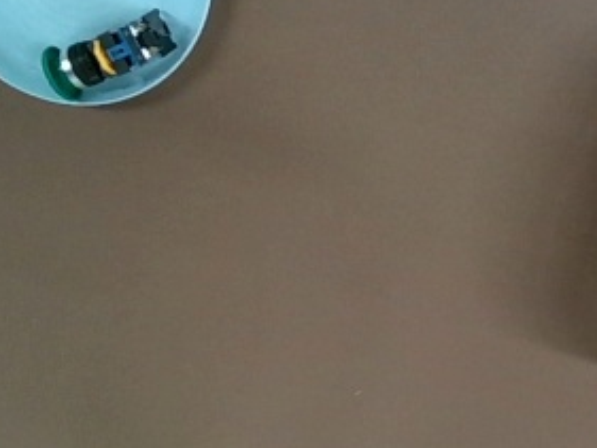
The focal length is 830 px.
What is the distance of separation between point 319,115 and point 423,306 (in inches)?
6.45

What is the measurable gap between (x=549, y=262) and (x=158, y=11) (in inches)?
12.86

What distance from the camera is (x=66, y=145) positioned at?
614 millimetres

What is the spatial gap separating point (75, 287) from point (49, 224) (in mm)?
52

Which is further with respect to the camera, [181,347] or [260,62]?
[181,347]

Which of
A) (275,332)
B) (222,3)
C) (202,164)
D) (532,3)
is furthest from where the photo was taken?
(275,332)

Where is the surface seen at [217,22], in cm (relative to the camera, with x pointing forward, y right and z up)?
(56.6, -5.4, 13.7)

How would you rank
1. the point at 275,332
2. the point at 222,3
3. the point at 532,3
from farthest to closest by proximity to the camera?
1. the point at 275,332
2. the point at 222,3
3. the point at 532,3

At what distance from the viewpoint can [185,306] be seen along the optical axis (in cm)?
64.6

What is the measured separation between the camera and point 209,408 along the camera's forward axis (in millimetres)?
675

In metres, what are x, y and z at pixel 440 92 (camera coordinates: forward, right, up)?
(0.558, 0.098, 0.091)

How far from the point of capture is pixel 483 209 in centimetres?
58.3

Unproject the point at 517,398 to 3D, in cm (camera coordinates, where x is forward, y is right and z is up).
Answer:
(63.4, 17.0, -13.6)

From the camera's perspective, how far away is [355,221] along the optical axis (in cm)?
60.1

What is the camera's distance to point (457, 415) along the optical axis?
2.121ft

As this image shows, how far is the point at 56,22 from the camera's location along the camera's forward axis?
1.903 feet

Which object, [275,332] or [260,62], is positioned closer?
[260,62]

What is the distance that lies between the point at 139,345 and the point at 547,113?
353mm

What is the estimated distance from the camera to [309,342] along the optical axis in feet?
2.109

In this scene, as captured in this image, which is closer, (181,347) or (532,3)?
(532,3)

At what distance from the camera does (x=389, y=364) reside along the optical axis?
0.639 m

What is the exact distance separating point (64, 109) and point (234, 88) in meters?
0.121

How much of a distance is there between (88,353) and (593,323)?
386 mm
